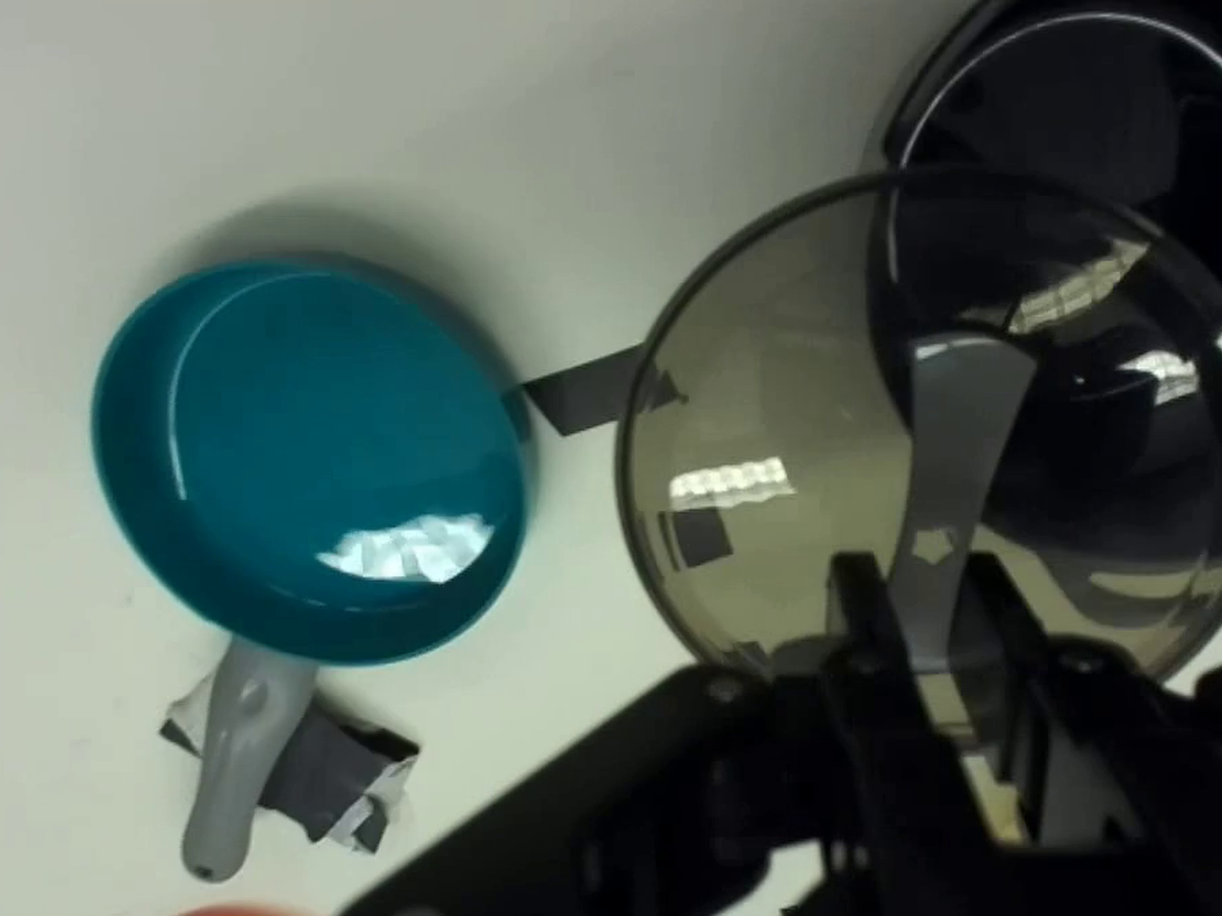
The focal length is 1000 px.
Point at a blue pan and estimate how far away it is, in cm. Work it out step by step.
Pixel: (307, 439)
Endpoints: (166, 584), (526, 505)
Span in pixels = sqrt((526 - 166)^2 + (584 - 505)^2) = 369 px
True span ≈ 10.3 cm
Distance = focal length * true span / span in pixels = 1000 * 10.3 / 369 = 27.9 cm
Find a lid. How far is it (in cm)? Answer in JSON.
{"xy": [935, 280], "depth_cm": 17.0}
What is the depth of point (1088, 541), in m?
0.184
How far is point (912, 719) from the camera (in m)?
0.110
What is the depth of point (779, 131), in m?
0.243
